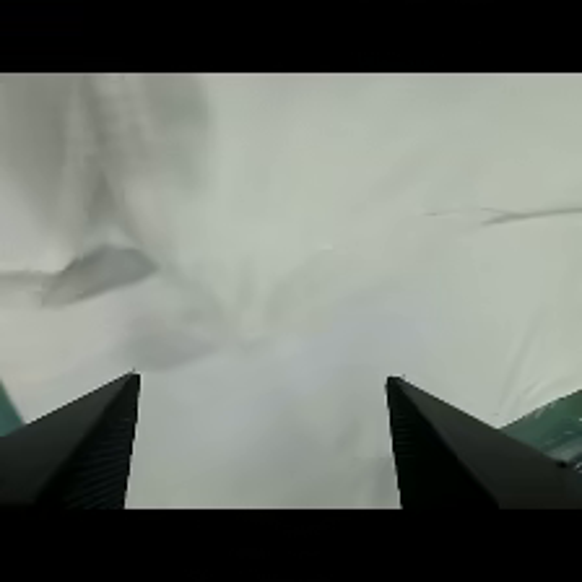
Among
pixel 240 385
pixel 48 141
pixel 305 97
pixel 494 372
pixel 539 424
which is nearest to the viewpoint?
pixel 48 141

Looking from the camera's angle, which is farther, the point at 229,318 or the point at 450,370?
the point at 450,370

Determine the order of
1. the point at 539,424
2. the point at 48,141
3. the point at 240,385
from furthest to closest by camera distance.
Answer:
the point at 539,424 > the point at 240,385 > the point at 48,141

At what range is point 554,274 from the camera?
399mm

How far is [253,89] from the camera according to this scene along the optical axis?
197 millimetres

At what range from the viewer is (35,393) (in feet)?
0.71

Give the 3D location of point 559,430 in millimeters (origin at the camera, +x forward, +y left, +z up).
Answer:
(580, -269, -120)

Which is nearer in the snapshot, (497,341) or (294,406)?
(294,406)

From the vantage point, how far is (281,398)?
0.30m

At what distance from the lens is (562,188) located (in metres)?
0.34

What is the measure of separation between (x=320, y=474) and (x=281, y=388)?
0.308ft

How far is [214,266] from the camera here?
0.23 meters

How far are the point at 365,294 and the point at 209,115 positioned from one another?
0.13m

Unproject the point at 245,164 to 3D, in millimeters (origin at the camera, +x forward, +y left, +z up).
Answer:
(213, 9, 46)

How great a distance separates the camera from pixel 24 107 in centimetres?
16.1

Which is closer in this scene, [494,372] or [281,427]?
[281,427]

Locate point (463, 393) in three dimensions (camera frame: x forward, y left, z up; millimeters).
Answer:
(419, -129, -62)

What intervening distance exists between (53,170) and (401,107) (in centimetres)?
13.3

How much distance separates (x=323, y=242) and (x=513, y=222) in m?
0.13

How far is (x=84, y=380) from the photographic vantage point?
226mm

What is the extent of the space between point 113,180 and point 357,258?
0.12 m

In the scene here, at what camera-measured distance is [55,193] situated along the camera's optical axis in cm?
18.0

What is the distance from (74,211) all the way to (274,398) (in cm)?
14.7
